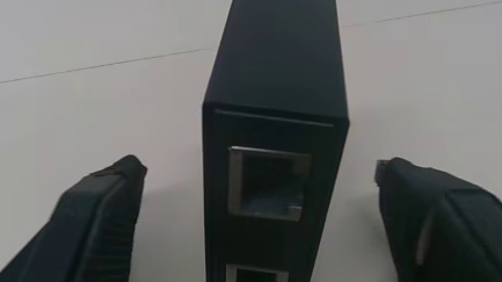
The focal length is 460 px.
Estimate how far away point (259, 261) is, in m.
0.084
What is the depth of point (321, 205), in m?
0.075
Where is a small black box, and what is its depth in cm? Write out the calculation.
Position in the image: (275, 113)
Endpoints: (203, 143), (340, 156)
Apparent size = √((340 − 203)² + (156 − 143)²) = 138 px
Real size ≈ 2.2 cm
Distance from the camera = focal length × real size ÷ apparent size = 460 × 2.2 ÷ 138 = 7.3 cm
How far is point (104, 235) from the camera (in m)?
0.072
